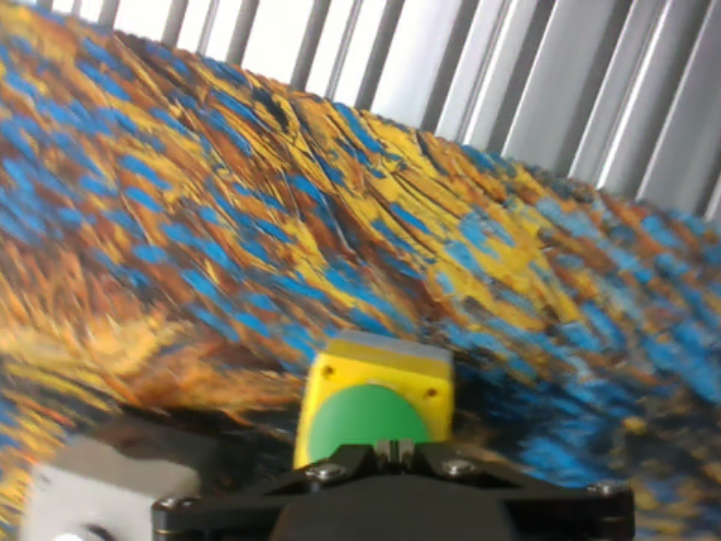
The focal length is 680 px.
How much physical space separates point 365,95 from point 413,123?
3.3cm

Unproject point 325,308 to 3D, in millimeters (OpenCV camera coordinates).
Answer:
(-21, 23, 411)

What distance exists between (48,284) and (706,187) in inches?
15.55

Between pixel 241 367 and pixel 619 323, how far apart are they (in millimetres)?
228

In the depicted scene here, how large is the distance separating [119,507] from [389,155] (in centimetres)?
23.6

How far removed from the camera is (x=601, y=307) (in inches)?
15.09

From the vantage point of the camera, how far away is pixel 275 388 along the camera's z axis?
0.422 m

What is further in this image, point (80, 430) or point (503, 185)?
point (80, 430)

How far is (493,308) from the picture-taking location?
39.4 cm

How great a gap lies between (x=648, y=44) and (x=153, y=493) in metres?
0.355

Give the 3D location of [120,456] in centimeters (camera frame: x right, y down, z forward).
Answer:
(-13.1, 10.2, 38.6)

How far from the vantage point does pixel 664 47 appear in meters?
0.364

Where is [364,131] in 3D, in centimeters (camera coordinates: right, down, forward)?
(0.2, -8.1, 39.5)

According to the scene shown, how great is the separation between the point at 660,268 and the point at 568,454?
0.398 feet

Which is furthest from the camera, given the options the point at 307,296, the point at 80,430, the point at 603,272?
the point at 80,430

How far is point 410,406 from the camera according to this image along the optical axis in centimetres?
32.5

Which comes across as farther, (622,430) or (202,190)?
(202,190)

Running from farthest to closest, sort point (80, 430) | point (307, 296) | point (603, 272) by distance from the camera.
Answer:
point (80, 430) > point (307, 296) > point (603, 272)

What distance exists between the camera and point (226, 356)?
1.392 ft

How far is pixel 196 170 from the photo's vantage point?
0.415 m

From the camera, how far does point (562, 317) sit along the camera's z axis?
388 millimetres

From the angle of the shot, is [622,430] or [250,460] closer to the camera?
[622,430]

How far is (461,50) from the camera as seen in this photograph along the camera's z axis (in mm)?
383
